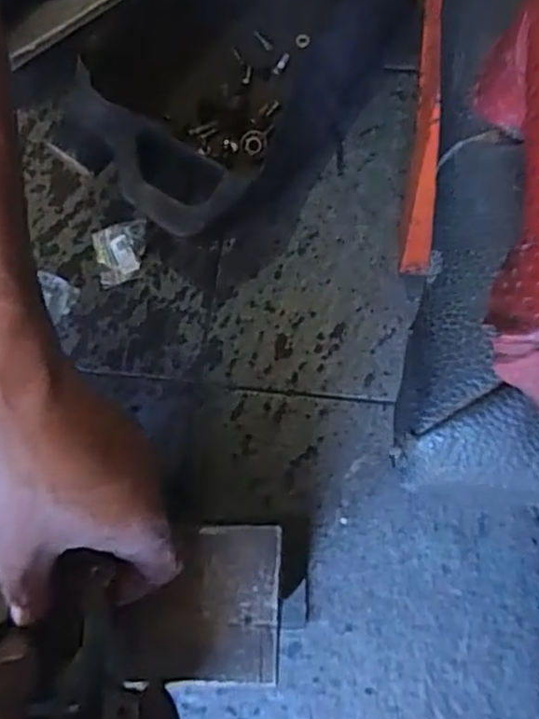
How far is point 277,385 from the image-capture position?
21.54 inches

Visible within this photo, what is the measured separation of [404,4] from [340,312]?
27.1cm

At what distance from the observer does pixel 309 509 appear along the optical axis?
0.528 metres

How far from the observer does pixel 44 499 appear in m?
0.307

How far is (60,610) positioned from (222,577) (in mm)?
78

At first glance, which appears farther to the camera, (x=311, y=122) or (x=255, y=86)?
(x=255, y=86)

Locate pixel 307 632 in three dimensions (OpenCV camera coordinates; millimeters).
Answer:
(30, 184, 517)

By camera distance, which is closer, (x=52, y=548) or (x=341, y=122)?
(x=52, y=548)

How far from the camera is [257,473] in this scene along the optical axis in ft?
1.762

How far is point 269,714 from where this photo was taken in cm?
51.7

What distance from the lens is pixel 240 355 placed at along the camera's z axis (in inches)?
21.76

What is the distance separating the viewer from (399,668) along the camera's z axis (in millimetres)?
507

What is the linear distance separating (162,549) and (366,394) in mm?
240

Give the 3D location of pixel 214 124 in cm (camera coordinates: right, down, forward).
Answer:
(-4.7, -20.4, 56.8)

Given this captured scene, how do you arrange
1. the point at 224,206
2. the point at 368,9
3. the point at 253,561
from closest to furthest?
the point at 253,561 < the point at 224,206 < the point at 368,9

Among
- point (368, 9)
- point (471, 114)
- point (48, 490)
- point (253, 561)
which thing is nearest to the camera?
point (471, 114)

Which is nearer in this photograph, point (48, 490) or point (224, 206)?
point (48, 490)

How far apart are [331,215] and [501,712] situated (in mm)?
376

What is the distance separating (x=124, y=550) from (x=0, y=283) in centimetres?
13.1

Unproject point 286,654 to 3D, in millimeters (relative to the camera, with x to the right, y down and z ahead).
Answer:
(16, 197, 518)

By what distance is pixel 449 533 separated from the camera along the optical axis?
513mm

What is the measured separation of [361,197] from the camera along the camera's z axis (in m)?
0.556

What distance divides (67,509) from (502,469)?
204 mm
